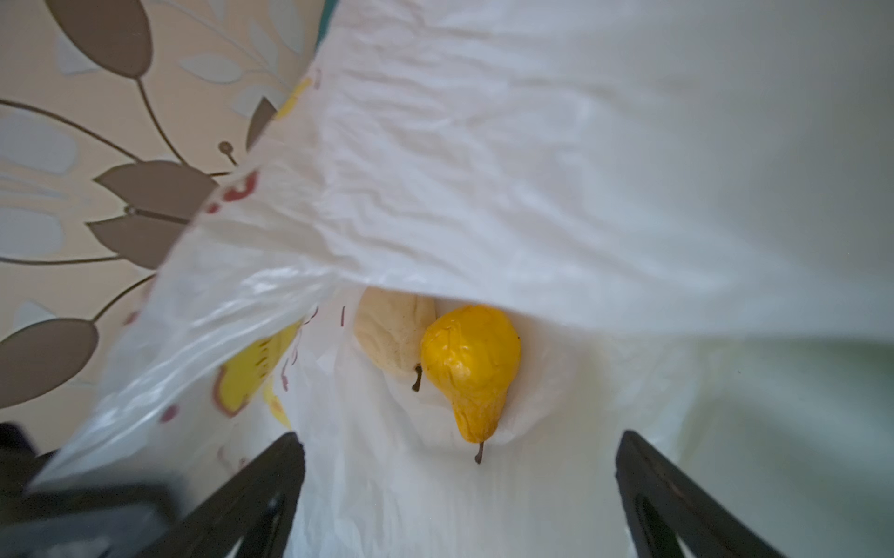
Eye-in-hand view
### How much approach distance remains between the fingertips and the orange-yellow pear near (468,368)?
Roughly 7.8 cm.

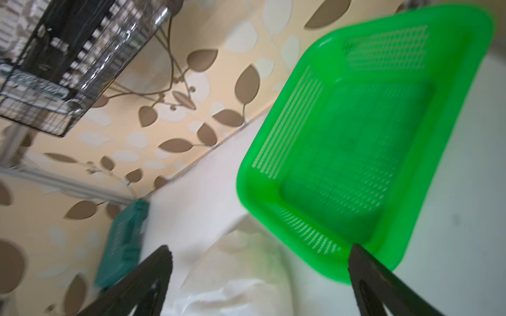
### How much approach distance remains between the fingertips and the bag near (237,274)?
Roughly 10.8 cm.

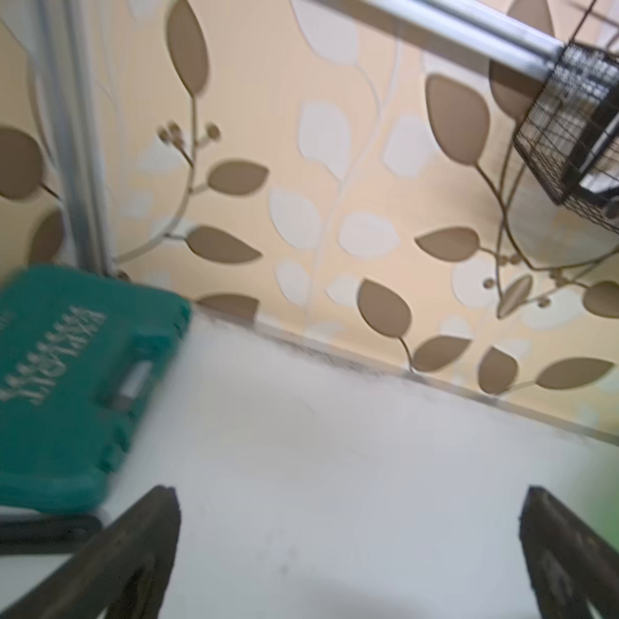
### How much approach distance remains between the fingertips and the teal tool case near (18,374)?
Roughly 19.8 cm.

